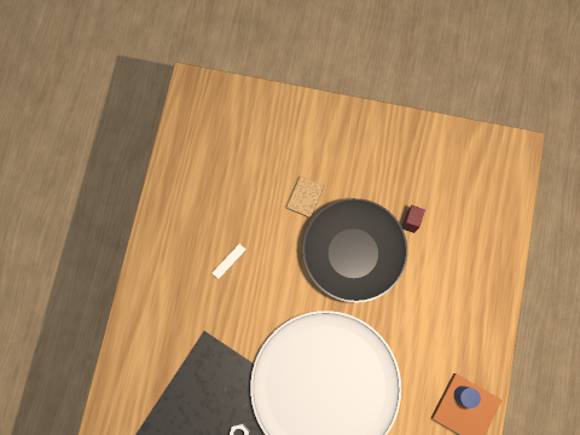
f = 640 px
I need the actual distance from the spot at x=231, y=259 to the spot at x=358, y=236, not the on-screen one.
roughly 19.6 centimeters
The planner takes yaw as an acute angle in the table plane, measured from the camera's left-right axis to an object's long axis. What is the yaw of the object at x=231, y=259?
roughly 47 degrees
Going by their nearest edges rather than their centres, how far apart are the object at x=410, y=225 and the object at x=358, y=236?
roughly 0.7 centimeters
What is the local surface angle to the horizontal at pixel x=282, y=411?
roughly 0 degrees
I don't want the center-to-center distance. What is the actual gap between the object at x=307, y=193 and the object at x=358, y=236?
roughly 2.1 centimeters
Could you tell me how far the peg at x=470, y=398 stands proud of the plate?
roughly 4.4 centimeters
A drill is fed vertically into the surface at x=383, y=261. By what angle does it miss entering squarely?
roughly 31 degrees
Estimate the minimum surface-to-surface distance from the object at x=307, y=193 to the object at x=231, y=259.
roughly 8.9 centimeters
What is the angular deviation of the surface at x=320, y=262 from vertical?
roughly 56 degrees
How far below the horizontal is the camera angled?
roughly 79 degrees
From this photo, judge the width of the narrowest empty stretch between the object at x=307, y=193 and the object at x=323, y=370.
roughly 14.2 centimeters
